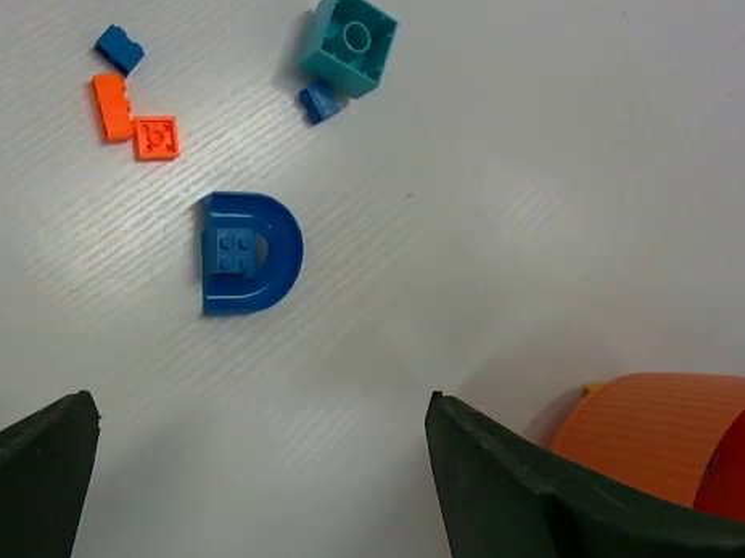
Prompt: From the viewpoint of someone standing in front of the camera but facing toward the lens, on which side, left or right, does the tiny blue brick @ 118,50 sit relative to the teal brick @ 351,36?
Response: right

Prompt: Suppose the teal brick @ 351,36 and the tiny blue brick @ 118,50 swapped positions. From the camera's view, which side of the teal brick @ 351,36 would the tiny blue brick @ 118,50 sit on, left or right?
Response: right

